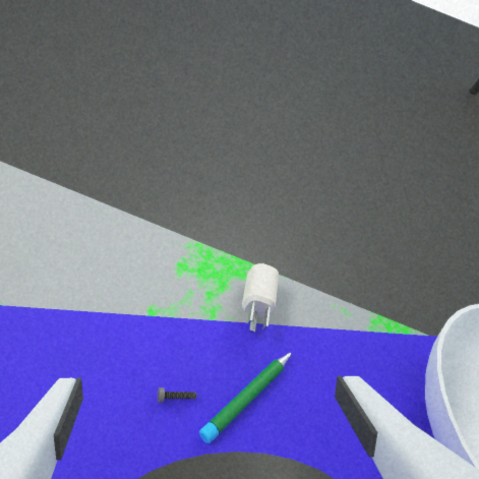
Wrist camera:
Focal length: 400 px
Relative to the camera, the point at x=257, y=279 sits at a depth of 32.2 centimeters.
Aligning the fingers with the point at x=331, y=469, as seen in the wrist camera, takes a vertical move of 13.1 centimeters down.
The sideways correction needed to align the end effector with the charger is 5.1 centimeters to the right.
The left/right gap between the gripper fingers and the bolt measures 1.5 centimeters to the left.
The forward distance from the fingertips along the tool axis to the pen is 11.0 centimeters.
Relative to my fingers, the pen is on my right.
Projected onto the approach axis, the distance from the fingertips to the bolt comes to 10.6 centimeters.
